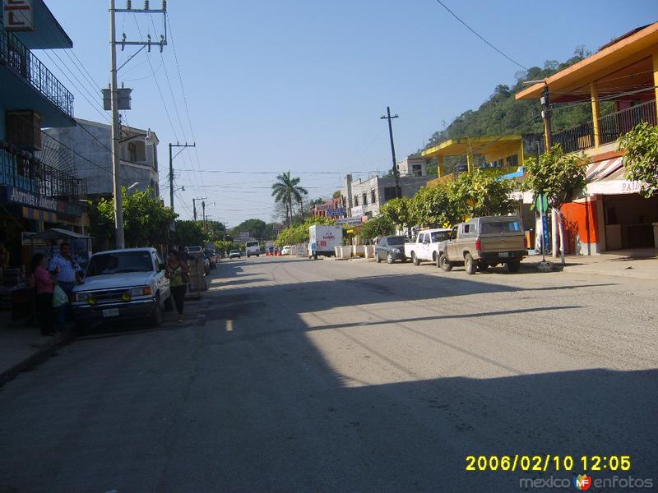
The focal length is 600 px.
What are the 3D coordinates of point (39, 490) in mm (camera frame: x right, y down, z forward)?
(-2184, 1837, 4500)

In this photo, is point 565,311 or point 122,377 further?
point 565,311

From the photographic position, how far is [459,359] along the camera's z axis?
309 inches

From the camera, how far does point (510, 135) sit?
135 ft

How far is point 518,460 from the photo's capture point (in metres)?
4.43

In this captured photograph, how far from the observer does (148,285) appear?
42.3 ft

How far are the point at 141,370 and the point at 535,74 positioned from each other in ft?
249

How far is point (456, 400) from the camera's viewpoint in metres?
5.98

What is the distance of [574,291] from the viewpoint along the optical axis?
1479cm

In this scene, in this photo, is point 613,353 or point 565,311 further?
point 565,311

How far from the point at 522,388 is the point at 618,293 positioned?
8863 mm

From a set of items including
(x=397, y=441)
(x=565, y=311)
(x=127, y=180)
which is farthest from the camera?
(x=127, y=180)

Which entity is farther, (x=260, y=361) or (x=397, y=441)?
(x=260, y=361)

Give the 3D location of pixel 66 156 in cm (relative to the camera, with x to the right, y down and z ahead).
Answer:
(-1484, -509, 3375)

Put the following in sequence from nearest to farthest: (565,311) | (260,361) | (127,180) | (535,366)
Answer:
1. (535,366)
2. (260,361)
3. (565,311)
4. (127,180)

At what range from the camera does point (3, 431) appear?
6113 mm

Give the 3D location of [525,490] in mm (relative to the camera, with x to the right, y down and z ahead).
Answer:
(1325, 1641, 4020)

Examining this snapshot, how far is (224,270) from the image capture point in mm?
44875

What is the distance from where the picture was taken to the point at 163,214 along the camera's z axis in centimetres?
3312

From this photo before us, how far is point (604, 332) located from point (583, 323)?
0.91m

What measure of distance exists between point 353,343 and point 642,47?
19384mm

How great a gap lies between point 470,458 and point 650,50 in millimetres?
22979

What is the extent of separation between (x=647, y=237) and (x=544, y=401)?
23.9 metres
